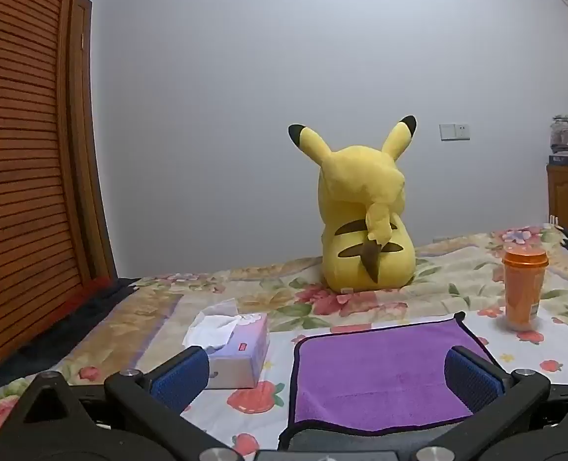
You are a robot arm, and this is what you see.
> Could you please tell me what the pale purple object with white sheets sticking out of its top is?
It is a tissue box.
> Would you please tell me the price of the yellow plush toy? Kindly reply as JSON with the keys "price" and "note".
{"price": null, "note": "The price of the plush toy can't be told from the photo."}
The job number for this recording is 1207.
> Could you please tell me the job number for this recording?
The job number for this recording is 1207.
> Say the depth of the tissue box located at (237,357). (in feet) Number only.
1.6
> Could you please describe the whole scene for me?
A surface covered with floral and fruit-patterned cloth stands in front of a plain pale wall, with several items resting on it and brown slatted wood at the left. A yellow plush toy sits towards the back, with a tissue box, a purple cloth and an orange container nearer the camera. Dark gripper parts with blue pads show along the bottom edge.
